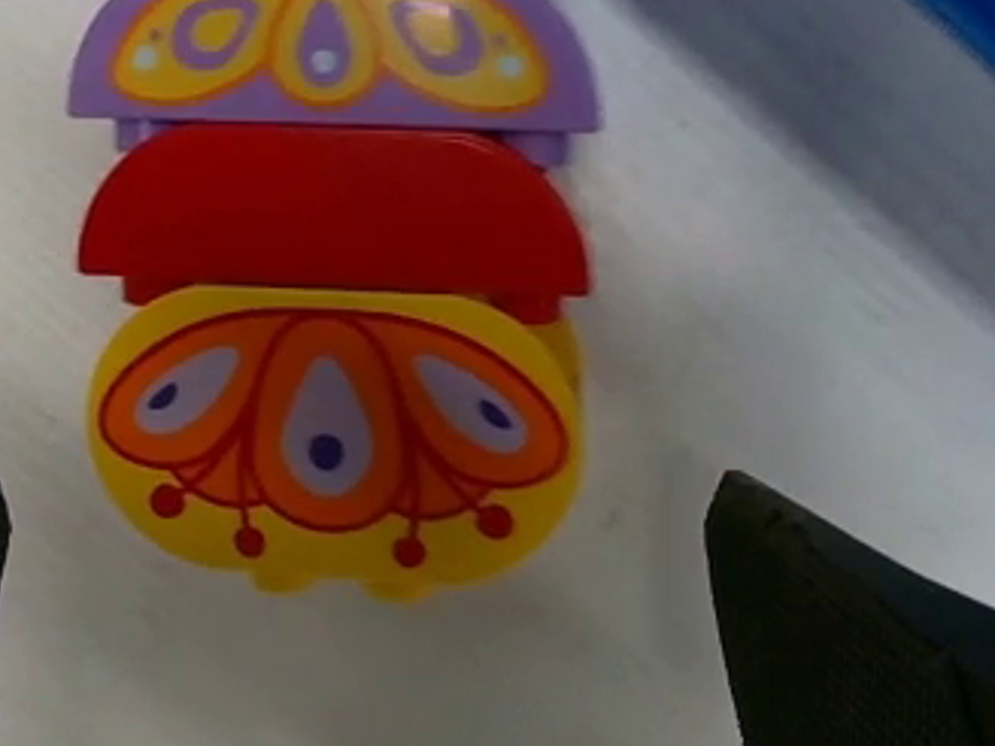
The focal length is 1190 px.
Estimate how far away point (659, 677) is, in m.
0.19
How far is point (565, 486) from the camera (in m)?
0.15
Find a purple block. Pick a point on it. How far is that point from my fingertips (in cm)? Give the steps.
Where the fingertips would meet: pixel (350, 498), depth ≈ 14.9 cm
Purple block: pixel (213, 37), depth ≈ 13.7 cm
Forward = object depth - fingertip depth = 13.7 - 14.9 = -1.2 cm
Right of the fingertips ≈ -1.5 cm
Down from the fingertips ≈ -5.4 cm
Total distance = √(forward² + right² + down²) = √((-1.2)² + (-1.5)² + (-5.4)²) = 5.7 cm
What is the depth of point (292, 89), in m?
0.14
